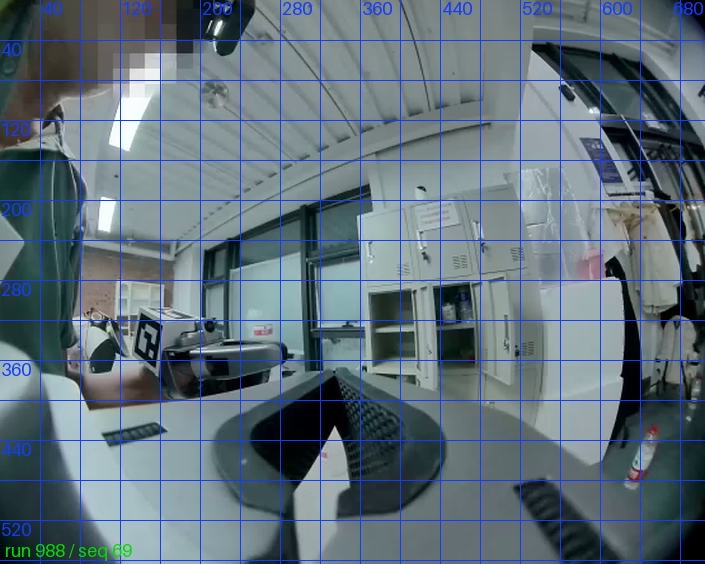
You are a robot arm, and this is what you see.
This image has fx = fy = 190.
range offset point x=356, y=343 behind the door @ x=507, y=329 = 1.34 meters
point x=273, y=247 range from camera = 2.52 meters
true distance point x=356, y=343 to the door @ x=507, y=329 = 1.51 meters
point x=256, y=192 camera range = 2.09 meters
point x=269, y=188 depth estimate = 1.99 meters
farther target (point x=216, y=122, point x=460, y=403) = point x=216, y=122
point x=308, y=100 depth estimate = 1.12 meters
